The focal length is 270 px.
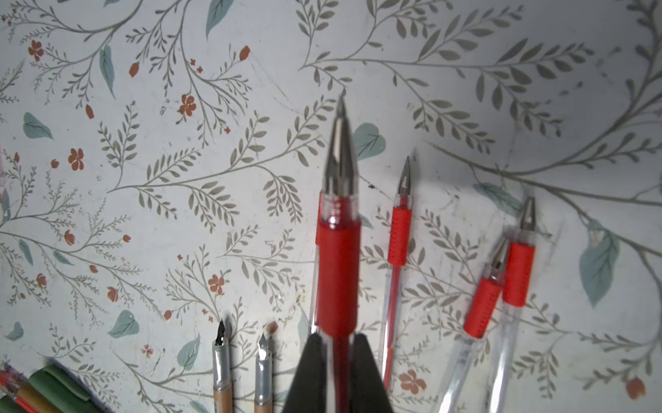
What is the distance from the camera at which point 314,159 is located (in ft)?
0.531

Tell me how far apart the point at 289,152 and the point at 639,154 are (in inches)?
6.81

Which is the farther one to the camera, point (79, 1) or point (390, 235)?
point (79, 1)

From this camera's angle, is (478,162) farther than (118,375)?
No

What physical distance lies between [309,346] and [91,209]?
226 millimetres

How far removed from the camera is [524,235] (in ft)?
0.424

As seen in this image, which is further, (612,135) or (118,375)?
(118,375)

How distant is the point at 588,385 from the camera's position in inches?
5.45

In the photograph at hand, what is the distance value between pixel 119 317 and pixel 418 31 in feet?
0.927

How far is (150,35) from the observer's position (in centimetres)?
18.0

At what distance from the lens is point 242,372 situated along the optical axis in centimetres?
19.8

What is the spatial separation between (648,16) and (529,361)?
16.1 cm

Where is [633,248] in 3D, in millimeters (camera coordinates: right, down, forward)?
(144, 18, 124)

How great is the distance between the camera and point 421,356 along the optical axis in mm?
160

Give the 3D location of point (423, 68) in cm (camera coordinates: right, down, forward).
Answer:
(4.8, -6.8, 13.8)

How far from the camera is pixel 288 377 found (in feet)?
0.618

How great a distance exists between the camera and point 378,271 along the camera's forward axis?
0.160m
